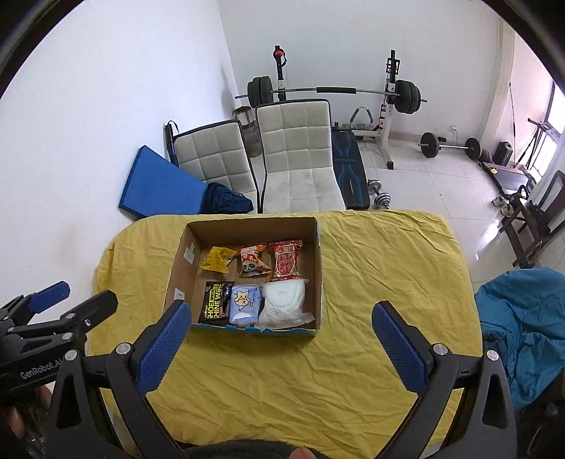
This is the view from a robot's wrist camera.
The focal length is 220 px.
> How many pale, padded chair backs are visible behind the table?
Two chair backs.
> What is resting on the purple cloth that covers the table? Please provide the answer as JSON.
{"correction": "The cloth covering the table is yellow, not purple.", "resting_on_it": "an open cardboard box containing several packets"}
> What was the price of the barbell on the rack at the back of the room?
The photo cannot show its price.
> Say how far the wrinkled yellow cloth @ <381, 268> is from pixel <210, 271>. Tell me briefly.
A string stretched from the wrinkled yellow cloth @ <381, 268> to pixel <210, 271> would measure 466 millimeters.
